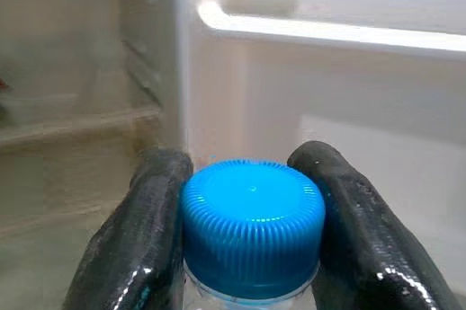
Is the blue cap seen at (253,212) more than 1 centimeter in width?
yes
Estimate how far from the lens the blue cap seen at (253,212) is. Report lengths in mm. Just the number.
69
